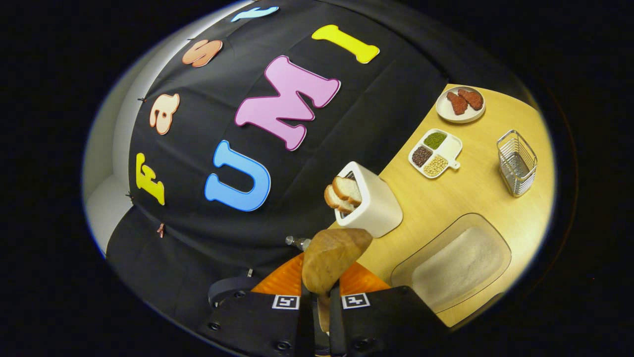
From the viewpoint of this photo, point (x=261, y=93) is 480mm away.
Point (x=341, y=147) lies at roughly 614mm from the camera.
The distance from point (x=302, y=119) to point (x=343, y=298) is 595mm.
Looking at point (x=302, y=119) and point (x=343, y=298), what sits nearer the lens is point (x=343, y=298).
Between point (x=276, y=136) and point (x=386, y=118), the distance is 460mm.
